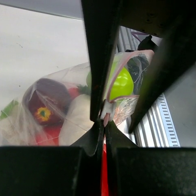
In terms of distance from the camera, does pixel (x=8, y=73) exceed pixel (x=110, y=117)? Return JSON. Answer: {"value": true}
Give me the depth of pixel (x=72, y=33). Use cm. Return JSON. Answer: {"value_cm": 57.6}
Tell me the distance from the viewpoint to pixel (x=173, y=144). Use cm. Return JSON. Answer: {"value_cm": 45.6}
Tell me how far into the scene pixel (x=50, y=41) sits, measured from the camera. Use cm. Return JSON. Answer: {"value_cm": 53.1}
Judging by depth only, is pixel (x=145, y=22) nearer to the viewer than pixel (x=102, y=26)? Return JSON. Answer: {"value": false}
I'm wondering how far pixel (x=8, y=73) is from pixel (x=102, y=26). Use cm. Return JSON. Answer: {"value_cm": 43.4}
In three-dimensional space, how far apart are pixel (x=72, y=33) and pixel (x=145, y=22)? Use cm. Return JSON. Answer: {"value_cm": 51.5}
